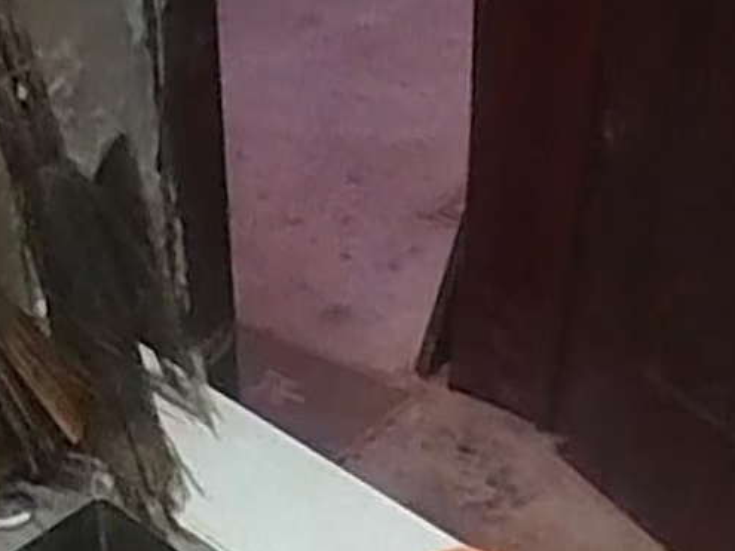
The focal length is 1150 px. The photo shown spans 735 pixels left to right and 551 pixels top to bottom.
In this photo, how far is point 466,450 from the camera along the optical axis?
209.1 cm

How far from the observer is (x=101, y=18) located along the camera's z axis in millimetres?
888

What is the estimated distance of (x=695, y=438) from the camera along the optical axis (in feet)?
5.643

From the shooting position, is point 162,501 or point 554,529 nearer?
point 162,501

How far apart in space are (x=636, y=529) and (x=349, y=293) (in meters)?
0.972

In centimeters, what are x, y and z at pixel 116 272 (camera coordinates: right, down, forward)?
(-18.8, -0.2, 85.1)

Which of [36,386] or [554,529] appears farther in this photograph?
[554,529]

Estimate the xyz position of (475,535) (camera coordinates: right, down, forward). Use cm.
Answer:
(18.7, 44.9, 197.7)

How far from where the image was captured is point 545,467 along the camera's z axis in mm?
2047

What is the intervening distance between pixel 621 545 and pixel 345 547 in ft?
3.937

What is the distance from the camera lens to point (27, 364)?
783mm

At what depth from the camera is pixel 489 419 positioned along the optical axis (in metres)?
2.149

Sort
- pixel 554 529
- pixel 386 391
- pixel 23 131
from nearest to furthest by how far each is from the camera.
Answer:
pixel 23 131, pixel 554 529, pixel 386 391

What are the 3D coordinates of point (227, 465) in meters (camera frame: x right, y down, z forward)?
(-0.104, 0.141, 0.843)

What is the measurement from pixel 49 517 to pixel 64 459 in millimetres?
43

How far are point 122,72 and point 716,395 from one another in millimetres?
1018

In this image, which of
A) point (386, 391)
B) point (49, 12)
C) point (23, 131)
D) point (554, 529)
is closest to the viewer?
point (23, 131)

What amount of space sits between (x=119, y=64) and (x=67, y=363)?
256mm

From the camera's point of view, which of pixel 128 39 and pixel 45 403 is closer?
pixel 45 403

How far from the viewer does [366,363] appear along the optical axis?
8.185 ft

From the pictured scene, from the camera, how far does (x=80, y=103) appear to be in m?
0.902

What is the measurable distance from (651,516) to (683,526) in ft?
0.297

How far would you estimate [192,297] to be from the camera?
105.2 centimetres
